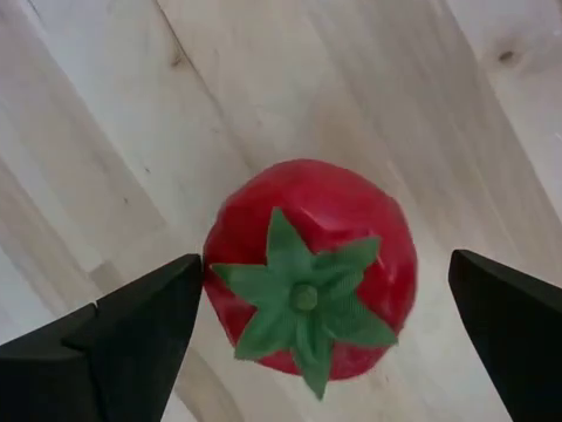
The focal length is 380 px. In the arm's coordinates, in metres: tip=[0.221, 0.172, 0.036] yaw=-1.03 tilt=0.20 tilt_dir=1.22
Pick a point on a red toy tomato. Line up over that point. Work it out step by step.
Red toy tomato: pixel (309, 250)
Going straight down, the gripper lands at: (336, 272)
Error right in the picture ~ -0.006 m
Error up in the picture ~ 0.011 m
Picture right, in the arm's axes = (cos(yaw), sin(yaw)) = (cos(-1.03), sin(-1.03)) = (0.515, -0.857)
Picture up, in the arm's axes = (-sin(yaw), cos(yaw)) = (0.857, 0.515)
Move = error right * picture right + error up * picture up = -0.006 * (0.515, -0.857) + 0.011 * (0.857, 0.515) = (0.006, 0.011) m
Goal = tip + move = (0.221, 0.172) + (0.006, 0.011) = (0.227, 0.183) m
Length of the move = sqrt(0.006**2 + 0.011**2) = 0.013 m
Lined up already (within 0.02 m)? 0.013 < 0.02, so yes
